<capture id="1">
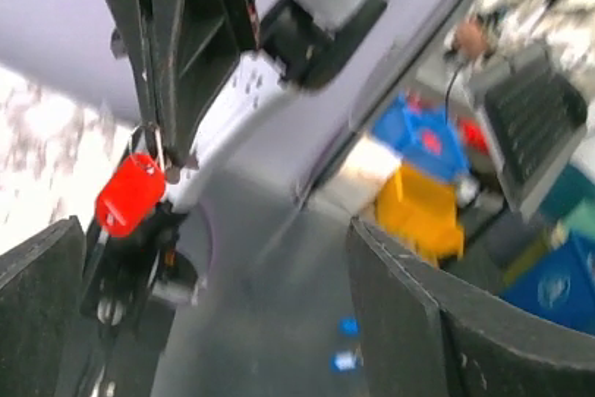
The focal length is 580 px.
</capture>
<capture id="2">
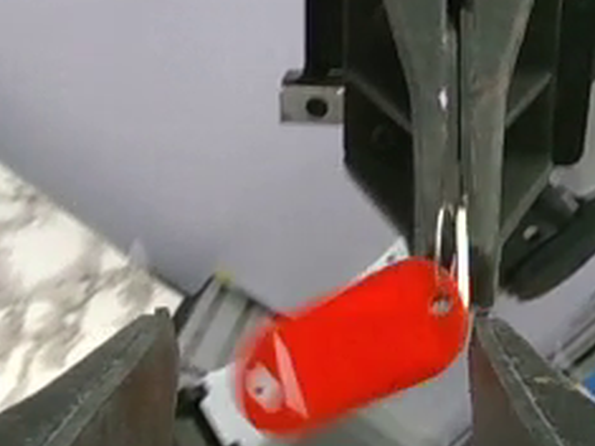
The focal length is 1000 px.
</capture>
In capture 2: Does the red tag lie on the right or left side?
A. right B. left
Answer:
A
